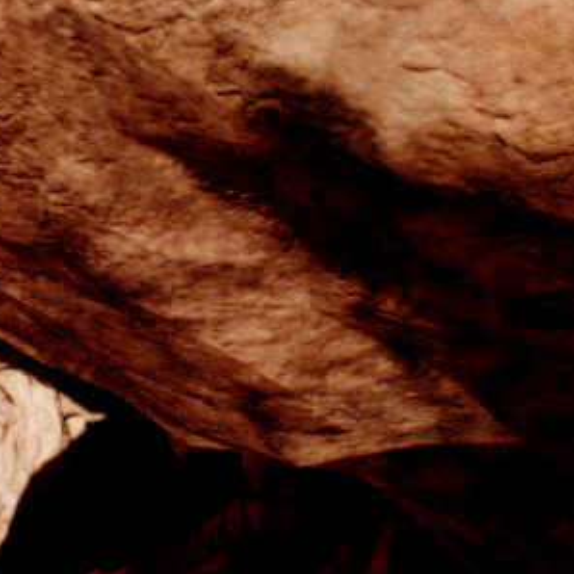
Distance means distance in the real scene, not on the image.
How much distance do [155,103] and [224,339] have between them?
1703 mm

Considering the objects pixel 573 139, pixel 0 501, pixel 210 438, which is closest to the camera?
pixel 573 139

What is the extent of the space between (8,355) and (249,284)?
1258cm

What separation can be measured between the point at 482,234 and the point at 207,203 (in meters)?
1.24

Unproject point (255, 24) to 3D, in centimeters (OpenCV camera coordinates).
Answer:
(-11, -87, 201)

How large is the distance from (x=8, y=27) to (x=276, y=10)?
1.03 meters

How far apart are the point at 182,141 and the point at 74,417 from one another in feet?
47.9

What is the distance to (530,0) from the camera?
5.72 feet

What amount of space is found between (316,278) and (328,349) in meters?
0.63

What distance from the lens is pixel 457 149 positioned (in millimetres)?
2058

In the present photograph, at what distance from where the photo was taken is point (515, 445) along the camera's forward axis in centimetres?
480

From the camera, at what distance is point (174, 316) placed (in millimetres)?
3587

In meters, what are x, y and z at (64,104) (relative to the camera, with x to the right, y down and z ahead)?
(-0.93, -0.76, 2.49)

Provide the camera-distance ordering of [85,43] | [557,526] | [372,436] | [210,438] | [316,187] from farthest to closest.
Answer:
[210,438] > [557,526] > [372,436] > [316,187] > [85,43]

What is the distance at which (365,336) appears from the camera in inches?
144

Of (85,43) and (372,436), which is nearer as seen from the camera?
(85,43)

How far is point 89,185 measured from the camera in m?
2.83

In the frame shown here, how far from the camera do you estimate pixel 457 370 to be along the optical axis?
3.85 meters

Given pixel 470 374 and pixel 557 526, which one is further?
pixel 557 526

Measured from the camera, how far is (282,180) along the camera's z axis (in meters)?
2.63

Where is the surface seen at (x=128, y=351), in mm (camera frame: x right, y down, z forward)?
(-1149, 455, 4366)

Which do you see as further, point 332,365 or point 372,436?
point 372,436

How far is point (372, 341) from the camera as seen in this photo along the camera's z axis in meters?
3.71
